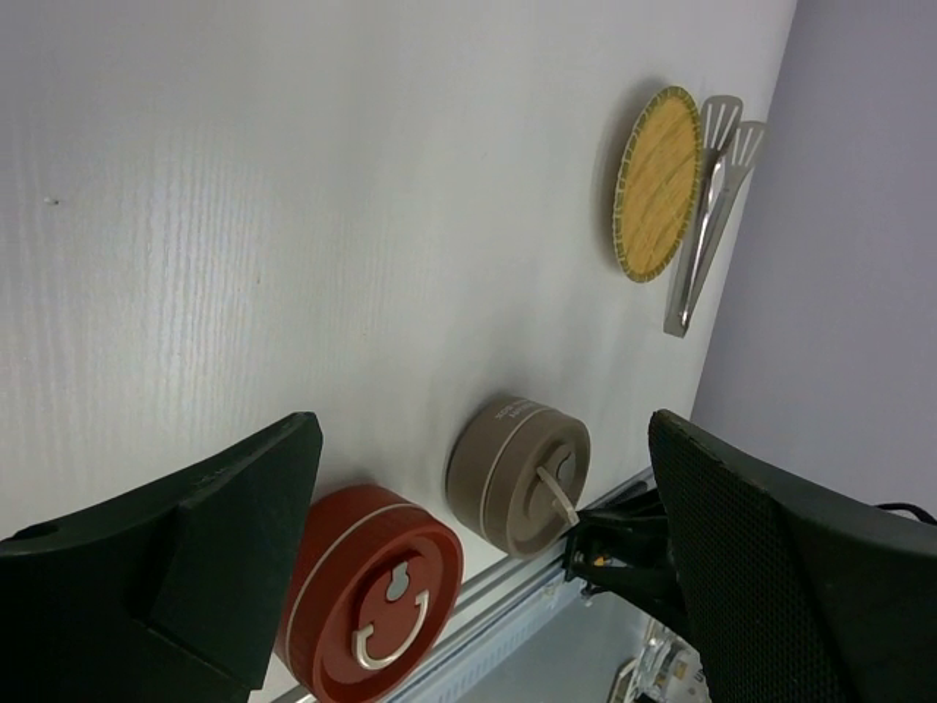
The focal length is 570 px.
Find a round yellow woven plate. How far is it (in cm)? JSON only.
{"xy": [659, 175], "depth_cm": 55.5}
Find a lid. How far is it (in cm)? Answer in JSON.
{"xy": [375, 585], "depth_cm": 30.6}
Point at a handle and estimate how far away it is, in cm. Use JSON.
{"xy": [359, 637], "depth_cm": 30.8}
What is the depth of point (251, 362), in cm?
28.0
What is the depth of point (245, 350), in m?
0.277
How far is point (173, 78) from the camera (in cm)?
21.9
